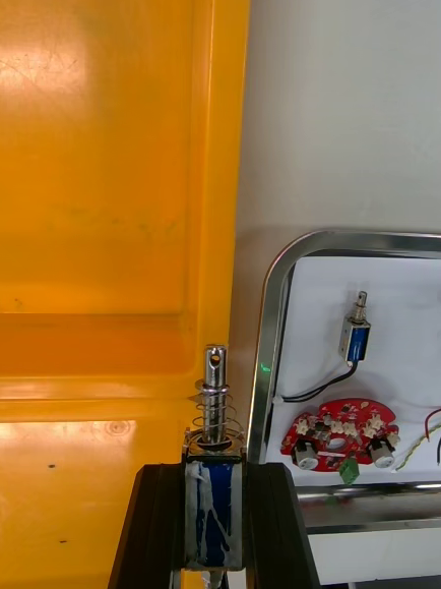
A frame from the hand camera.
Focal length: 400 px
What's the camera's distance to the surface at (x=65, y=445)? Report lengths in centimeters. The surface at (x=65, y=445) lies at roughly 30.5 cm from the camera.
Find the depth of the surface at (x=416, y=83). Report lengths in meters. The surface at (x=416, y=83) appears at a camera distance of 0.236 m.
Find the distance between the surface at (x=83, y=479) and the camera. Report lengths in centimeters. Seen from the camera, the surface at (x=83, y=479) lies at a depth of 32.0 cm.
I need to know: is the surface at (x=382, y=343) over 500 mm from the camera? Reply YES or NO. NO.
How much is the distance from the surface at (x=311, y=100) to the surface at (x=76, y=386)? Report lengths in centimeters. distance from the surface at (x=311, y=100) to the surface at (x=76, y=386) is roughly 21.0 cm
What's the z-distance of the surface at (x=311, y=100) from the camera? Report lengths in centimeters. The range from the camera to the surface at (x=311, y=100) is 23.3 cm.
